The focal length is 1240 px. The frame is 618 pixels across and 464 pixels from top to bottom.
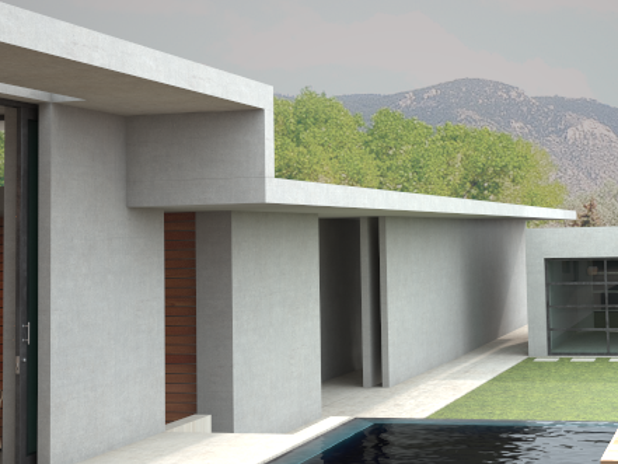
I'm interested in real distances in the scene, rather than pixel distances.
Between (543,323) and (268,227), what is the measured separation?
12090mm

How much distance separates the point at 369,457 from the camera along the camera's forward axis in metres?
11.5

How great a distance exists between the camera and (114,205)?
12.4m

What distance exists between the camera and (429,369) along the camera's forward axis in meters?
24.7

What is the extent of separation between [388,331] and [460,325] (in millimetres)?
5967

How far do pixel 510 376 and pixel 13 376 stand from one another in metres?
13.6

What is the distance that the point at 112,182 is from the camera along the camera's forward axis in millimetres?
12397

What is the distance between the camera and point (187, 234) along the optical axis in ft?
51.5

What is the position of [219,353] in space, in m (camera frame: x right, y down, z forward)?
(-1.07, 1.46, 15.30)

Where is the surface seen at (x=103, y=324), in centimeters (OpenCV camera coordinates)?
(-196, 87, 1220)

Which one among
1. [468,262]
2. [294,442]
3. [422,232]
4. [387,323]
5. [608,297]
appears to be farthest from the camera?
[468,262]

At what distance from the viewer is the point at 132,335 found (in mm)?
12776

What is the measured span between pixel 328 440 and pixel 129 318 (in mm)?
2334

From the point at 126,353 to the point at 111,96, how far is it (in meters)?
2.97

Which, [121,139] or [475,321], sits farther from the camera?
[475,321]

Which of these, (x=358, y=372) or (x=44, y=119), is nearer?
(x=44, y=119)

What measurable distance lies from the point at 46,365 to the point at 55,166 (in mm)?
1767

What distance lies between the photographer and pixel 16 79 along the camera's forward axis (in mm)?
9687

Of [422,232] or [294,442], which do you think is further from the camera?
[422,232]

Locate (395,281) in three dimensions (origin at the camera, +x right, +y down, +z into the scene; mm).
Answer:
(1576, 878, 22444)

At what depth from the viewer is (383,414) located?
728 inches

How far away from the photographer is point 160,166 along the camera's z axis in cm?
1254

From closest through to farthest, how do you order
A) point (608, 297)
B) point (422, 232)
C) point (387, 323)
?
point (387, 323), point (422, 232), point (608, 297)
